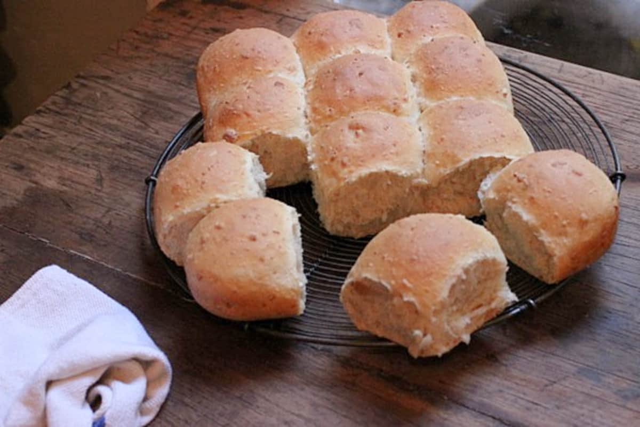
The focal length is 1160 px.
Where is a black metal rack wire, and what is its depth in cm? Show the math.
Pixel: (341, 254)
Endpoints: (188, 296), (606, 131)
Apparent size = √((606 − 188)² + (296 − 131)²) = 449 px
Real size ≈ 27.9 cm
Depth = focal length × real size / apparent size = 1160 × 27.9 / 449 = 72.1 cm
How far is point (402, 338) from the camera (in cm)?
62.6
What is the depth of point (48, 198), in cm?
75.4
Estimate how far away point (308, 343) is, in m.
0.650
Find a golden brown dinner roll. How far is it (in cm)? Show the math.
Pixel: (428, 282)
Endpoints: (343, 303), (505, 263)
Apparent size = √((505 − 343)² + (303 − 263)²) = 167 px
Real size ≈ 9.0 cm
Depth = focal length × real size / apparent size = 1160 × 9.0 / 167 = 62.5 cm
